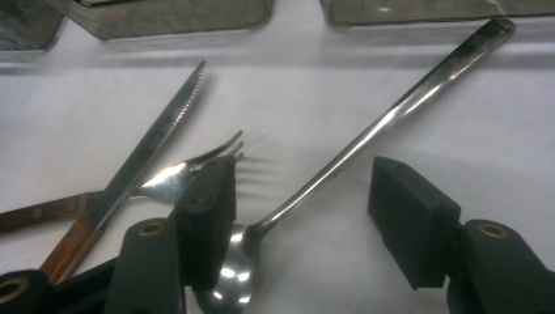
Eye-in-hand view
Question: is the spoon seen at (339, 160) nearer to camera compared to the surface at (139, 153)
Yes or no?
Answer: Yes

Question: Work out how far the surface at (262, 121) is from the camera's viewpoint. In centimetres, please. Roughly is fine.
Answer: 14 centimetres

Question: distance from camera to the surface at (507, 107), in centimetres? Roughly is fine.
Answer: 11 centimetres

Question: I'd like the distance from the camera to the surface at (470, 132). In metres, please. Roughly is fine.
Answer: 0.11 metres

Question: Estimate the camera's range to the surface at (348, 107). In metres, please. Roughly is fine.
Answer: 0.13 metres

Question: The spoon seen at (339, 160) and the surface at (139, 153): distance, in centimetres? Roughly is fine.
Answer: 11 centimetres

